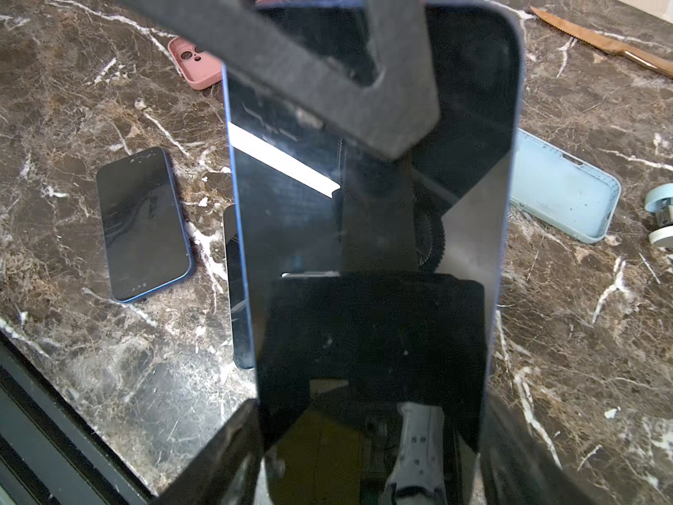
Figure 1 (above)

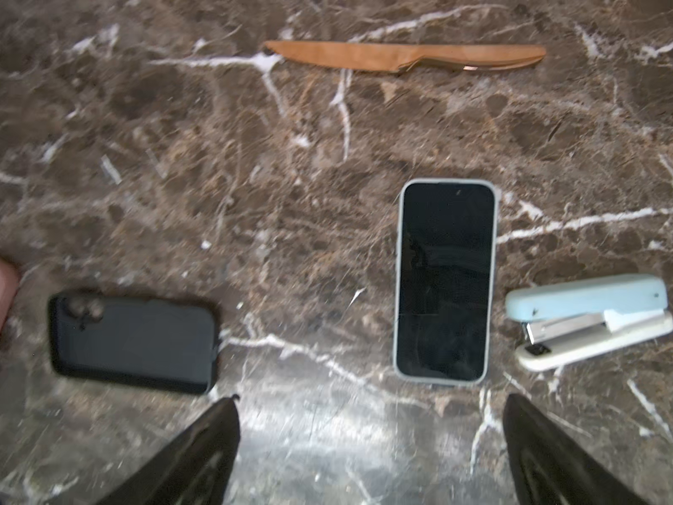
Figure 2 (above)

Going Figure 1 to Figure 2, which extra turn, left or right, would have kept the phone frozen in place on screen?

right

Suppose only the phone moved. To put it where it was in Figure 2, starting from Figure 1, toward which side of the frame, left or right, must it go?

right

